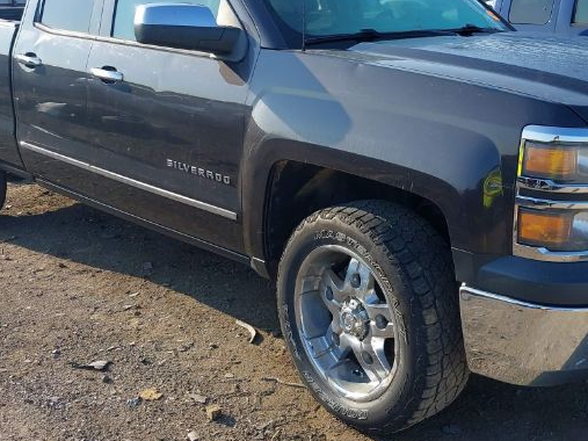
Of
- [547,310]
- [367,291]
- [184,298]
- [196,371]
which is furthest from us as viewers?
[184,298]

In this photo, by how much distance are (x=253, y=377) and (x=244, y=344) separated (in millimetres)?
346

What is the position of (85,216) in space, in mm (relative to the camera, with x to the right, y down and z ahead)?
(-1501, -34, 6082)

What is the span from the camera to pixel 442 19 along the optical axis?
156 inches

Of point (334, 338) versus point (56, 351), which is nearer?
point (334, 338)

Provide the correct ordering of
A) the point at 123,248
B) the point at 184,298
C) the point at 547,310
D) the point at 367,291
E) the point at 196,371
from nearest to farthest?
the point at 547,310
the point at 367,291
the point at 196,371
the point at 184,298
the point at 123,248

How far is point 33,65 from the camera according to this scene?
14.9ft

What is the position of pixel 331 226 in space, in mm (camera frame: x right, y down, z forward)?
(136, 23, 2996)

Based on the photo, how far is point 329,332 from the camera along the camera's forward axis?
3.31 m

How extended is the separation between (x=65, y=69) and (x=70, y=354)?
4.81ft

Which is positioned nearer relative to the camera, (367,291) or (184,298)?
(367,291)

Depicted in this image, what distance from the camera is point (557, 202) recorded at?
2.45 metres

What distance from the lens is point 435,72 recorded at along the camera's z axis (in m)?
2.84

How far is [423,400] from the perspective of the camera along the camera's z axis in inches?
113

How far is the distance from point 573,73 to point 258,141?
1.23 m

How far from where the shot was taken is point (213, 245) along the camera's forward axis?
3752 mm

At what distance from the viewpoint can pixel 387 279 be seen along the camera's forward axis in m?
2.80

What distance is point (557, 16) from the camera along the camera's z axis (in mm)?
6113

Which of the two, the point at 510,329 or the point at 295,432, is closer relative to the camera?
the point at 510,329

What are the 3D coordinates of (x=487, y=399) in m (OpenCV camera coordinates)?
(0.80, 0.74, 3.39)

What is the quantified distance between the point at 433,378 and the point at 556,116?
99 centimetres

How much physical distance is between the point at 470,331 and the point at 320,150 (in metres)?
0.85

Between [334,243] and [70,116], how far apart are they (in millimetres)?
1949
